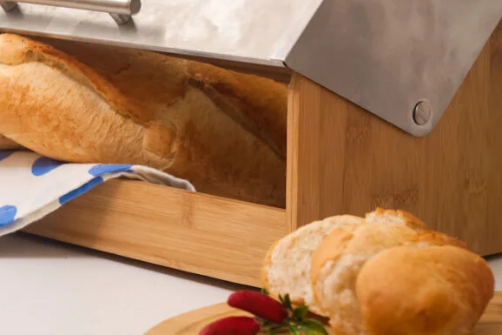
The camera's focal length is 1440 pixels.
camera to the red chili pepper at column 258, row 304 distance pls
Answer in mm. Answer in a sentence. The depth at the red chili pepper at column 258, row 304 is 761 mm.
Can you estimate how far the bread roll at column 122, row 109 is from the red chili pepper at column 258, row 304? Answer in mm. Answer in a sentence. The vector from the red chili pepper at column 258, row 304 to the bread roll at column 122, row 109 has a length of 215 mm.
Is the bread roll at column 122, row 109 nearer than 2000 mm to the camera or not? yes
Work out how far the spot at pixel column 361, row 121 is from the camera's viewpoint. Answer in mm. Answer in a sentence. From the viewpoint of this photo, the spot at pixel column 361, row 121 is 874 mm away.
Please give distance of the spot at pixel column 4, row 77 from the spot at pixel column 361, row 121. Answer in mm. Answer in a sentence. The distance of the spot at pixel column 4, row 77 from the spot at pixel column 361, row 121 is about 227 mm.
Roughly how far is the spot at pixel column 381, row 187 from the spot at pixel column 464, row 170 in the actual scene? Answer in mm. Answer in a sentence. The spot at pixel column 381, row 187 and the spot at pixel column 464, row 170 sit about 81 mm from each other.
